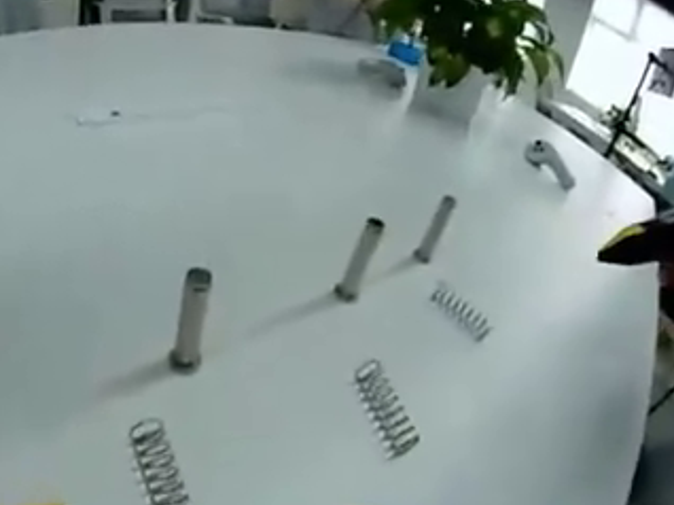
(1) For the log: distance between the surface at (143, 141) and the surface at (378, 476)? [cm]
Solution: Measured in 3D, the distance from the surface at (143, 141) to the surface at (378, 476) is 36.2 cm.
(2) Which one is more distant from the lens: the surface at (143, 141) or the surface at (43, 308)?
Solution: Ranking the surface at (143, 141) and the surface at (43, 308) by depth, the farther comes out as the surface at (143, 141).
(3) 10 cm — is the surface at (376, 368) closer than that to the camera? Answer yes or no.
Solution: No
(4) What's the z-distance of the surface at (490, 45) from the camera? [cm]
Solution: From where the picture was taken, the surface at (490, 45) is about 74.5 cm away.
(5) How far do you reckon the surface at (43, 308) is from the surface at (490, 45)? [cm]
Solution: Taking depth into account, the surface at (43, 308) and the surface at (490, 45) are 82.4 cm apart.
(6) The surface at (378, 476) or the surface at (463, 83), farther from camera?
Solution: When the surface at (378, 476) and the surface at (463, 83) are compared by camera distance, the farther is the surface at (463, 83).
(7) Distance from camera to the surface at (270, 323): does it exceed 60 cm? Answer yes or no.
Solution: No
